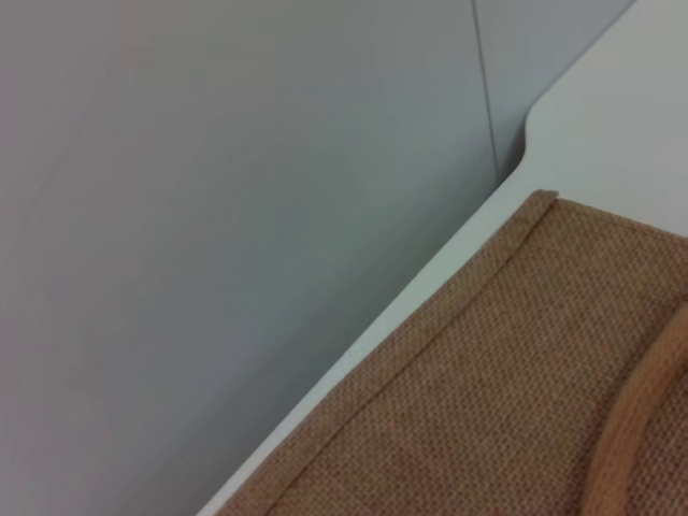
> Report the depth value at the spot at pixel (581, 350). No need to be exact.
It's 25 cm away.
> Report the depth value at the spot at pixel (177, 55). No need to be exact.
It's 23 cm away.
> Report the depth value at the spot at pixel (617, 110). No need to be exact.
It's 38 cm away.
> Report the depth value at the spot at pixel (678, 184). No need to be exact.
It's 33 cm away.
